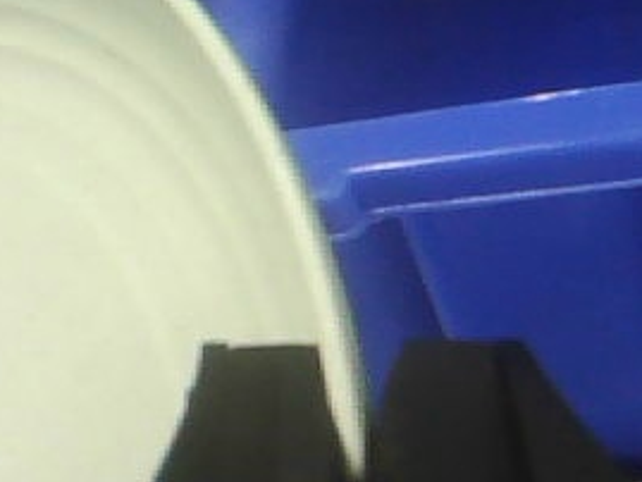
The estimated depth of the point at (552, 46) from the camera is 511 mm.
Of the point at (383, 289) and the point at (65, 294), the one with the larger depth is the point at (383, 289).
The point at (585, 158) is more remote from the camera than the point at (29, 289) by 69 mm.
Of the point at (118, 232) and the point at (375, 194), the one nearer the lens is the point at (118, 232).
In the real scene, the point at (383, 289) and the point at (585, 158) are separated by 68 mm, point to point.
